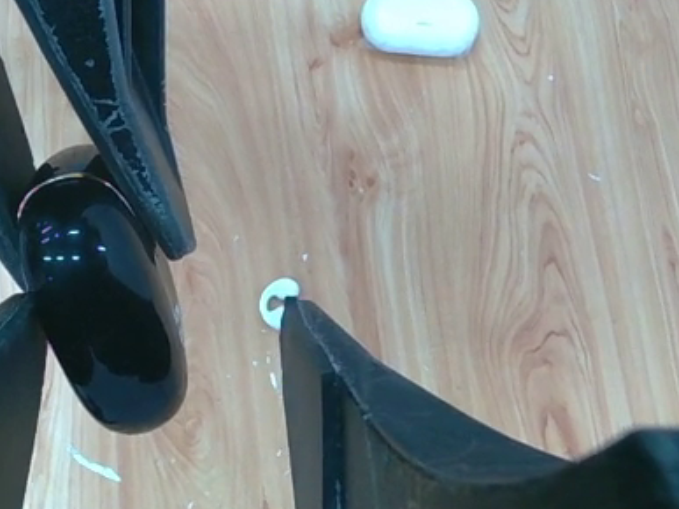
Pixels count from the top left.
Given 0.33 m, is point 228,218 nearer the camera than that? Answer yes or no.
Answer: no
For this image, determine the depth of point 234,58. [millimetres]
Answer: Its depth is about 444 mm.
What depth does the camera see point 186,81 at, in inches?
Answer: About 17.2 in from the camera.
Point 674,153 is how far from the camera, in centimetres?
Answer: Depth: 48.0 cm.
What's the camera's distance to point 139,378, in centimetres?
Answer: The camera is 13.2 cm from point 139,378.
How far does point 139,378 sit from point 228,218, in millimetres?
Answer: About 298 mm.
